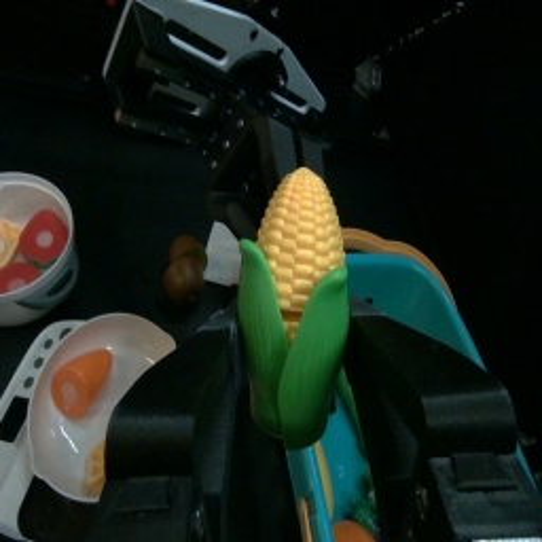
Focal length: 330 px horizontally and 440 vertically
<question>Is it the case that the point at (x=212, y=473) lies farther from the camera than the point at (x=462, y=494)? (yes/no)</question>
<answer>Yes.</answer>
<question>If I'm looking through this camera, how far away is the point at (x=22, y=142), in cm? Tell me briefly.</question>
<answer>Around 44.3 cm.</answer>
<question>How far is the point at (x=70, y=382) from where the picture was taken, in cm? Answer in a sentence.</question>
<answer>The point at (x=70, y=382) sits about 27.7 cm away.</answer>
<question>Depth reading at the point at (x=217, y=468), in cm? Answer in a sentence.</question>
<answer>It's 10.4 cm away.</answer>
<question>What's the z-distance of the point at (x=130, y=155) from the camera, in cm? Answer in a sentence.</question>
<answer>The camera is 48.0 cm from the point at (x=130, y=155).</answer>
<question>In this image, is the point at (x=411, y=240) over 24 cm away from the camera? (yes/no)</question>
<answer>Yes.</answer>
